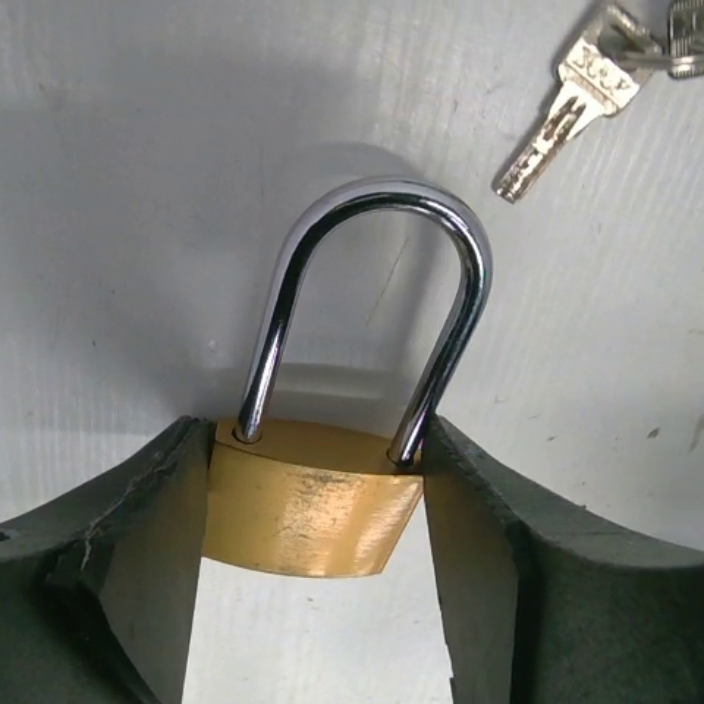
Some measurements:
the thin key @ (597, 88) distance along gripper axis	0.04 m.
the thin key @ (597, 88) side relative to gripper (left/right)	Right.
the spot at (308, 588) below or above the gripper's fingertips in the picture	Below.
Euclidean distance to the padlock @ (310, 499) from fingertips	0.02 m.
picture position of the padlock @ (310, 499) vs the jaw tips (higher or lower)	Lower.
